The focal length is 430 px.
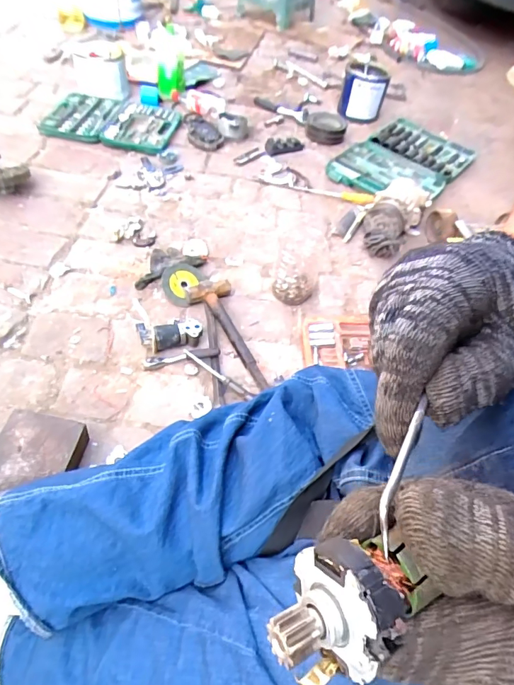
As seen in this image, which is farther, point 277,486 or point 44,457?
point 44,457

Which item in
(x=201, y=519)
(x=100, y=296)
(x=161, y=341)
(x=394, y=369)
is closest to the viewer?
(x=394, y=369)

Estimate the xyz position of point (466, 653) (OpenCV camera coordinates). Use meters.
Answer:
(0.057, 0.084, 0.117)

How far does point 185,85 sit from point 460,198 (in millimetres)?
950

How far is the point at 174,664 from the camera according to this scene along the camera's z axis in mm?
343

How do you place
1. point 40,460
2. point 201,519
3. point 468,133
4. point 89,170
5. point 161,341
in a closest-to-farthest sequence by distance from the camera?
point 201,519 < point 40,460 < point 161,341 < point 89,170 < point 468,133

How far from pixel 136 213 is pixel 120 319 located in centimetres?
34.5

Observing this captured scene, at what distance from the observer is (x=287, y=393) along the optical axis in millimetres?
424

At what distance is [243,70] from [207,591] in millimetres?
1715

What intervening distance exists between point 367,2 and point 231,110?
4.352 ft

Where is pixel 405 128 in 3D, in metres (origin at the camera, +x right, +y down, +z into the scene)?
(0.514, -0.743, 1.500)

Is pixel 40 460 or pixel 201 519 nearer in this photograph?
pixel 201 519

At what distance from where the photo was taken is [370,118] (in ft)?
4.994

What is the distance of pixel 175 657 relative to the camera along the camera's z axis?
34.8cm

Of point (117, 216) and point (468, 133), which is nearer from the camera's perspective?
point (117, 216)

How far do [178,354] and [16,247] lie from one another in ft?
1.563

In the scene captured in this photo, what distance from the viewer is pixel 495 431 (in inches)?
7.86

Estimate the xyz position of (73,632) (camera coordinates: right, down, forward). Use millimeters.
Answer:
(-168, 266, 396)

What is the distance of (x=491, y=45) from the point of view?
2.061 m

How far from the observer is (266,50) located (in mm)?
1667

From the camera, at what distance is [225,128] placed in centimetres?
130.8

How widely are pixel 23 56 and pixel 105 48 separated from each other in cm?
30.4

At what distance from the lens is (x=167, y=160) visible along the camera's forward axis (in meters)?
1.232
